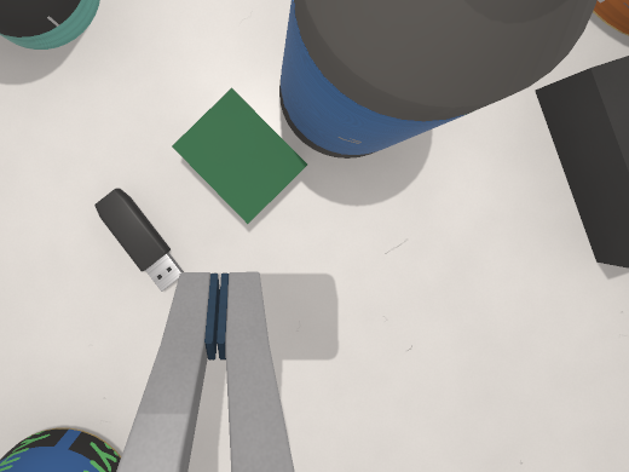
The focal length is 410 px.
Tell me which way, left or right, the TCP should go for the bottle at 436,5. Right!
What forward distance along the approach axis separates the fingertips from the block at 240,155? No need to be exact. 6 cm from the fingertips.
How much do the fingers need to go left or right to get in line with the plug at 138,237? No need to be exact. 4 cm left or so.
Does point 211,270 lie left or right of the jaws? Left for point 211,270.
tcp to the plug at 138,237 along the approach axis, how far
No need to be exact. 5 cm or so.
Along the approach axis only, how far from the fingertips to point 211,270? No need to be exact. 4 cm ahead.
